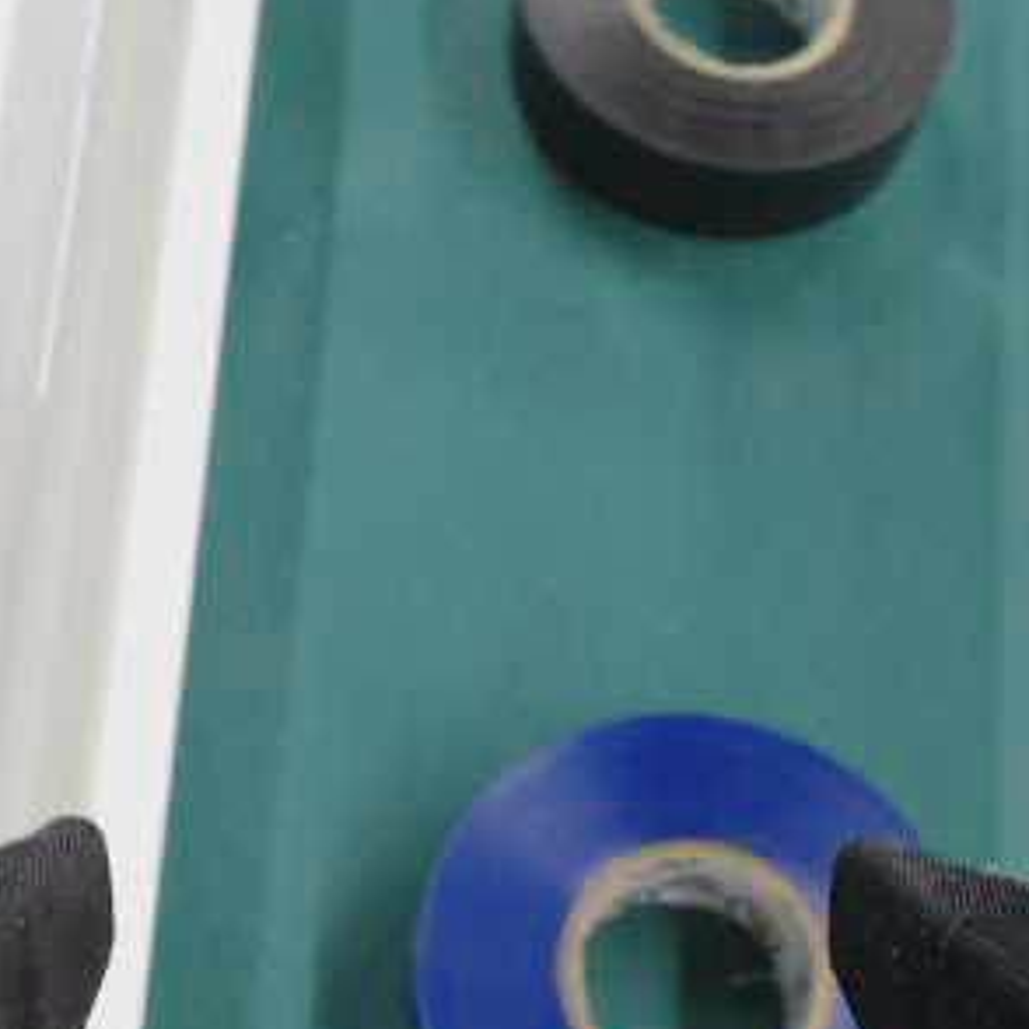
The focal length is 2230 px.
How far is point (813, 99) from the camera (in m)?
0.347
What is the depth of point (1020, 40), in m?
0.376
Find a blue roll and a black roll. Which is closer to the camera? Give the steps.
Blue roll: pixel (687, 810), depth ≈ 30.2 cm
Black roll: pixel (708, 145), depth ≈ 34.2 cm
Comparison: 30.2 < 34.2
Answer: blue roll
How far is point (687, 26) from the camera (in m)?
0.368
